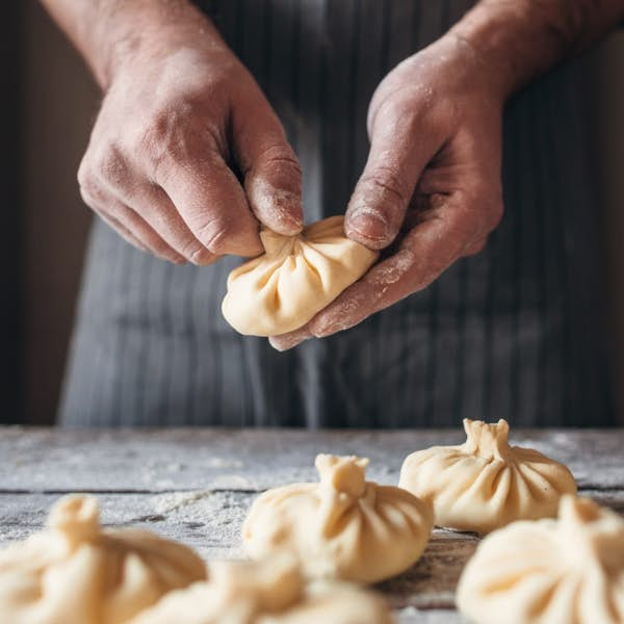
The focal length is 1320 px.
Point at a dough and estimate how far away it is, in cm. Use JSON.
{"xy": [266, 599], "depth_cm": 43.8}
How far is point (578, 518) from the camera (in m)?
0.471
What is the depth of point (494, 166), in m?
0.656
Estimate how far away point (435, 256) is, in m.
0.632
